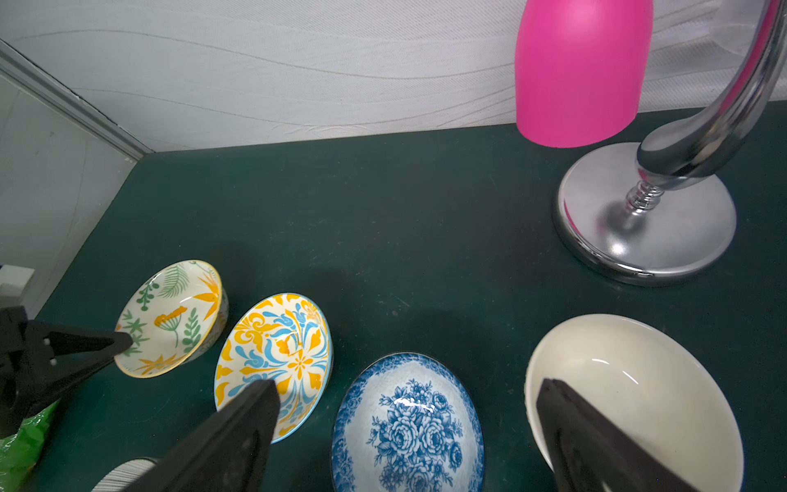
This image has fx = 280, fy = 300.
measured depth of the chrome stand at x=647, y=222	27 centimetres
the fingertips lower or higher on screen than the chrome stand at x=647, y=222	lower
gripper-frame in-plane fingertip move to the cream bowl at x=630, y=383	right 18 centimetres / down 10 centimetres
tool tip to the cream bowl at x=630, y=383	22 centimetres
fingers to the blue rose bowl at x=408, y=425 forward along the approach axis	8 centimetres
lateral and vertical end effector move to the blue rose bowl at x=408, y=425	right 1 centimetre, then down 14 centimetres
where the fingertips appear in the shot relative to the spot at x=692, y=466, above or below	above
